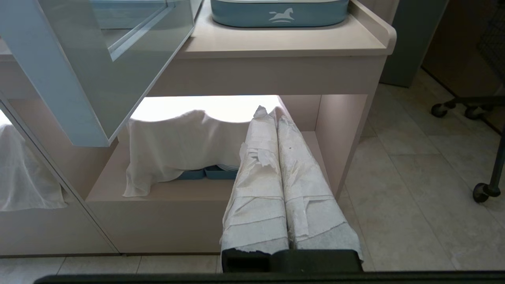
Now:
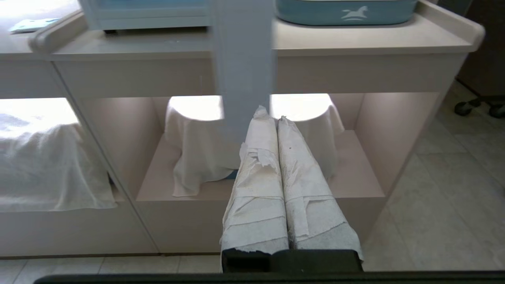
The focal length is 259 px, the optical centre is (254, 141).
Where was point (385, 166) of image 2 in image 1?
[334, 167]
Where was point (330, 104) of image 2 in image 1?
[278, 105]
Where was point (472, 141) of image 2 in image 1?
[445, 142]
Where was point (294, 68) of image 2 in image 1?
[215, 69]
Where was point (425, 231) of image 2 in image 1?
[389, 233]
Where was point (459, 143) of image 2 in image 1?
[432, 144]
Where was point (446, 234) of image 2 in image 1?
[409, 235]
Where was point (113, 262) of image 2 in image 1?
[74, 262]
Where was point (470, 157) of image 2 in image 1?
[441, 159]
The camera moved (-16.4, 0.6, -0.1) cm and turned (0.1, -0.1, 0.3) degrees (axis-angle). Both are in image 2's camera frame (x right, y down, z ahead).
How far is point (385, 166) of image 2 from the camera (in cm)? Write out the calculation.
Same point in image 1: (334, 167)
Lens distortion: small
Without the rotation = (334, 167) rotated by (-0.1, 0.1, -0.3) degrees = (335, 167)
Disparity in x = 335 - 385 = -50 px
Pixels from centre = 335 - 254 = 81 px
Depth = (focal length × move right - pixels from centre × move ahead) / disparity = (259 × (-16.4) - 81 × (-0.1)) / (-50) = (-4247.6 - (-8.1)) / (-50) = -4239.5 / (-50) = 84.8 cm
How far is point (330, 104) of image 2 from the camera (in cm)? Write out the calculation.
Same point in image 1: (278, 105)
Lens distortion: small
Without the rotation = (278, 105) rotated by (-0.1, 0.1, -0.3) degrees = (278, 105)
Disparity in x = 278 - 330 = -52 px
Pixels from centre = 278 - 254 = 24 px
Depth = (focal length × move right - pixels from centre × move ahead) / disparity = (259 × (-16.4) - 24 × (-0.1)) / (-52) = (-4247.6 - (-2.4)) / (-52) = -4245.2 / (-52) = 81.6 cm
